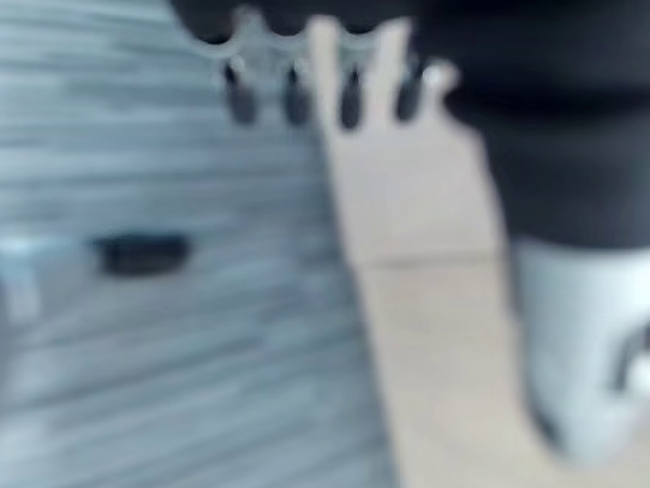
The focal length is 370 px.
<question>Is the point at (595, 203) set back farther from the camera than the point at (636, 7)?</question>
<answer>Yes</answer>
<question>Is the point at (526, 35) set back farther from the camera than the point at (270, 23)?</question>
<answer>No</answer>
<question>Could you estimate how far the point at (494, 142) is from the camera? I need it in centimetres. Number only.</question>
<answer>8.3</answer>
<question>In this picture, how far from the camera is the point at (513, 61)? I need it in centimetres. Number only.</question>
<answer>8.2</answer>
